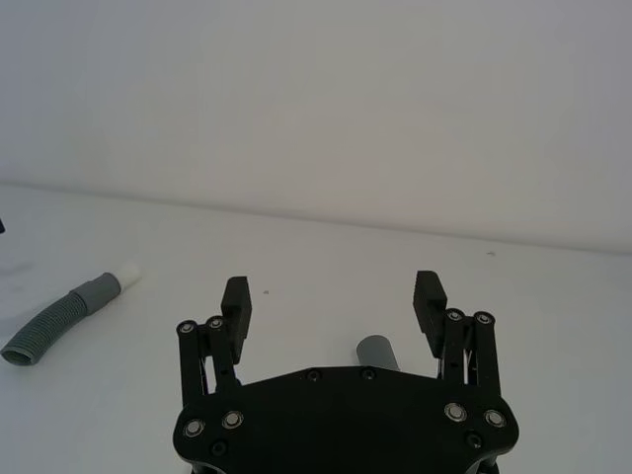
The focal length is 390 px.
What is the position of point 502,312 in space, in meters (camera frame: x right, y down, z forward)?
(0.175, 0.072, 0.367)

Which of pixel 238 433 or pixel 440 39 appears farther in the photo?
pixel 440 39

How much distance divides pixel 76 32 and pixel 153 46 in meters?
0.090

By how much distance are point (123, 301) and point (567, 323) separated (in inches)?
16.35

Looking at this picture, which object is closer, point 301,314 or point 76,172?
point 301,314

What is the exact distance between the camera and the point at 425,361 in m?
0.317

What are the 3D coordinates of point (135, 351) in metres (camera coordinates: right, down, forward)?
(-0.149, 0.093, 0.315)

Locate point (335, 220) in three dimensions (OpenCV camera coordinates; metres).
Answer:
(0.022, -0.021, 0.500)

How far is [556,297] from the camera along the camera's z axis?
38.9 centimetres

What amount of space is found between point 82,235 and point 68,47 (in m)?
0.215

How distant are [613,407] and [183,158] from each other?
498 millimetres

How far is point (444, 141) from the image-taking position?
421 millimetres

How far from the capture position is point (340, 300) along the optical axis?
1.227 feet

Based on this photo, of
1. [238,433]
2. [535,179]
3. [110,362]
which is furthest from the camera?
[535,179]

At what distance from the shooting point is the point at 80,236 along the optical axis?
0.448m

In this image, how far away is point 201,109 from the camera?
1.480 ft

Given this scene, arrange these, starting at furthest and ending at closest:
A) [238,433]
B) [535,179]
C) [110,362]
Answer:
1. [535,179]
2. [110,362]
3. [238,433]

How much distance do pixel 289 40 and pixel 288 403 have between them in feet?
1.240

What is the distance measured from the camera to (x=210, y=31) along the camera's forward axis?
0.403 metres

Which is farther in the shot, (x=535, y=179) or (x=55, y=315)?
(x=535, y=179)

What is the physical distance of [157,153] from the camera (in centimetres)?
49.4

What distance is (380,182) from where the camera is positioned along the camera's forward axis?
1.515 ft

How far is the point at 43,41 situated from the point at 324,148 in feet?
1.122
